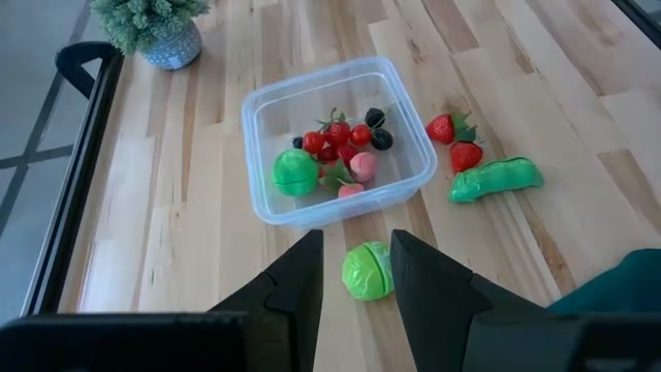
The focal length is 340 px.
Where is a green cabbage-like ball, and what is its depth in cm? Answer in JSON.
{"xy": [366, 271], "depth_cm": 28.9}
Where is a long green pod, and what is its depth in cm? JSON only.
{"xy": [494, 178], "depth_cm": 32.4}
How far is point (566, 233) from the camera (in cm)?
31.3
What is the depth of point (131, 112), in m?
0.50
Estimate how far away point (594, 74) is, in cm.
40.2
